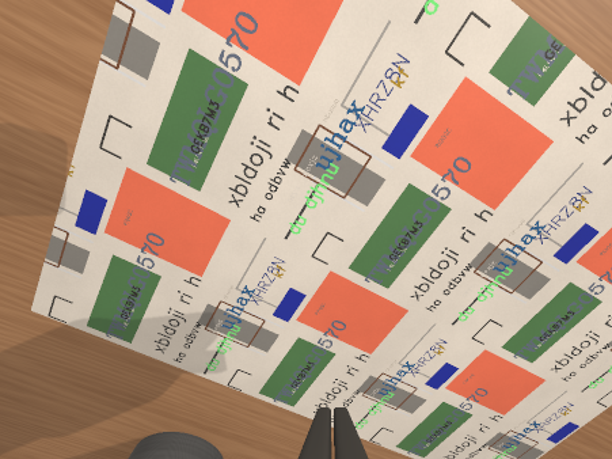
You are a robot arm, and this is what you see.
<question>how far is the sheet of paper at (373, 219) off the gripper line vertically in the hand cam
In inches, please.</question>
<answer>1 inch up</answer>
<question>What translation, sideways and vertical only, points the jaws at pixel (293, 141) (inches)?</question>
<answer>1 inch to the left; 2 inches up</answer>
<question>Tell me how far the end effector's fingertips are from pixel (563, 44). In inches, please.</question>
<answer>6 inches</answer>
